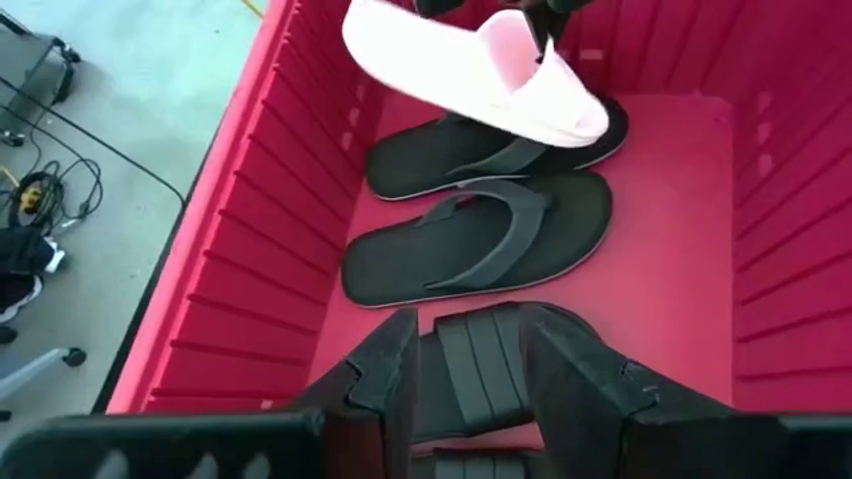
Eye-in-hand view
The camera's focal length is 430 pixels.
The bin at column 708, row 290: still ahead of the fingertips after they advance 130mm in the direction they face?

Yes.

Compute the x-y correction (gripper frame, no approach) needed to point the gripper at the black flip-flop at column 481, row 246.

Right by 38mm, down by 89mm.

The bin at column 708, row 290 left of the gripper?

No.

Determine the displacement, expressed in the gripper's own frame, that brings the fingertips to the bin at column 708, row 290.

Right by 242mm, down by 117mm, forward by 254mm.

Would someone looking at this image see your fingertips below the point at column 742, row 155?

Yes.

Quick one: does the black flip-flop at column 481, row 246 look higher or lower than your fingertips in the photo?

Higher.

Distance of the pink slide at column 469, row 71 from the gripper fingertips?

261mm.

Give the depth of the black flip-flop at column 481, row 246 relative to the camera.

416mm.

